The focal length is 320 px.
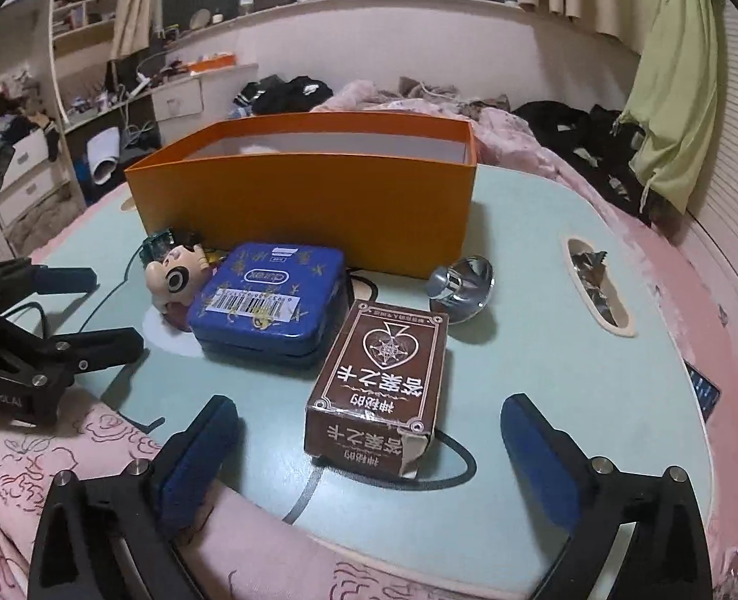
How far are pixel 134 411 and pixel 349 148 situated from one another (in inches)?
9.69

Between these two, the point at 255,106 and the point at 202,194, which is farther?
the point at 255,106

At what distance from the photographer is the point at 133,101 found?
3.754 feet

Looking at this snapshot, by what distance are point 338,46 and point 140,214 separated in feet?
4.52

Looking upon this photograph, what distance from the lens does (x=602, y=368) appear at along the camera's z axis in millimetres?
124

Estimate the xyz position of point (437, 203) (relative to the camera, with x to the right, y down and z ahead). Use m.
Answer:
(0.032, -0.046, 0.143)

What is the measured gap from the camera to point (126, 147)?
121.8 cm

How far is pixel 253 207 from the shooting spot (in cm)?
16.7

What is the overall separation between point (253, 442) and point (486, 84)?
55.09 inches

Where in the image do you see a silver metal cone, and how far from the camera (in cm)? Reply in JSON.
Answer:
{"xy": [461, 283], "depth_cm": 13.7}

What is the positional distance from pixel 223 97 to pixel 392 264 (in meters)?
1.50

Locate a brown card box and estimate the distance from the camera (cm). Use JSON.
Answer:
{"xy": [384, 380], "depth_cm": 10.1}

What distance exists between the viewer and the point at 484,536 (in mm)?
77

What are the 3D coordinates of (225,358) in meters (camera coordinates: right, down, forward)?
(-0.066, 0.026, 0.133)

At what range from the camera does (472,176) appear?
0.13 metres

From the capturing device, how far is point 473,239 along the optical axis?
20.5 cm

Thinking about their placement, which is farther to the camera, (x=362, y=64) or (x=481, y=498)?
(x=362, y=64)

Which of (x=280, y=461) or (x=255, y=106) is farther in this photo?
(x=255, y=106)

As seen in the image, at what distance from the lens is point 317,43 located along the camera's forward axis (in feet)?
3.55
